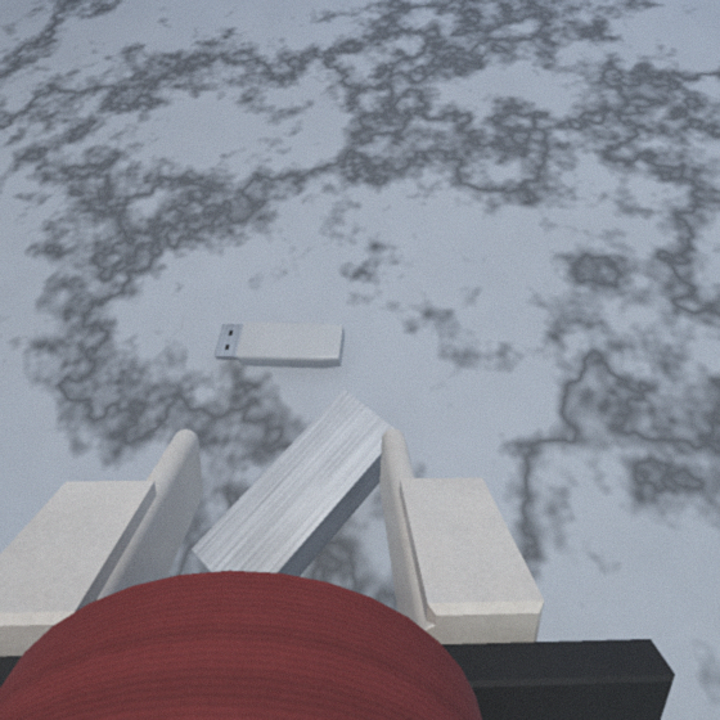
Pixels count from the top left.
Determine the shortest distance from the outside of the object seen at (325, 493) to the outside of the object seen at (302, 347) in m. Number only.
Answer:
0.020
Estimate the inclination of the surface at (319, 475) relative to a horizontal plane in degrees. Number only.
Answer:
0
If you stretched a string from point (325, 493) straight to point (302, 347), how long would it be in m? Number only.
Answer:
0.059
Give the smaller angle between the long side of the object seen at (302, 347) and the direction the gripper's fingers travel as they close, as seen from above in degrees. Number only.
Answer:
6
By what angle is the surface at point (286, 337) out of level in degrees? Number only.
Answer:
0
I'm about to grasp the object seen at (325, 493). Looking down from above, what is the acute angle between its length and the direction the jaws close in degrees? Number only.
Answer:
47
